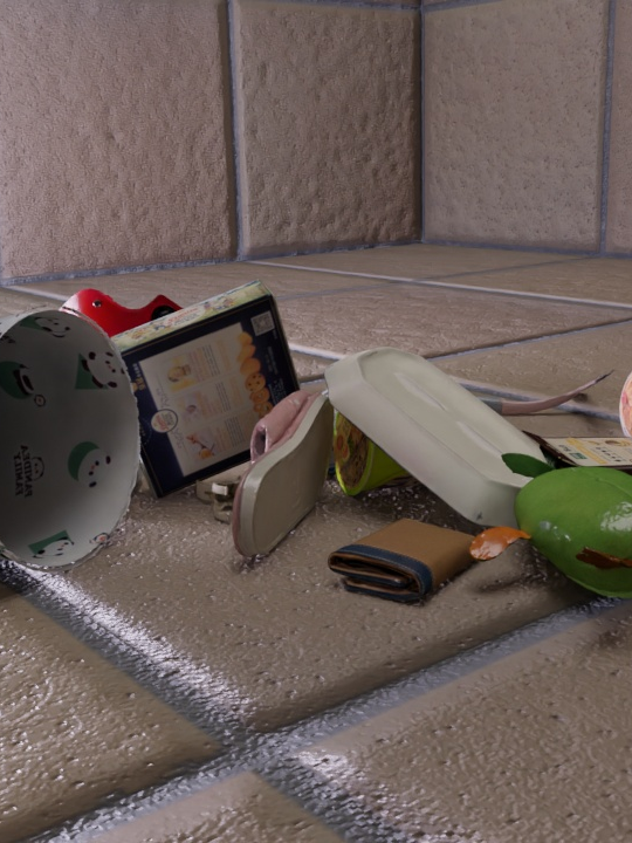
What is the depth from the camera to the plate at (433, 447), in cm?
105.0
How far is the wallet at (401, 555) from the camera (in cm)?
90.2
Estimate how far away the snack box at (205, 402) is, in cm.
109.5
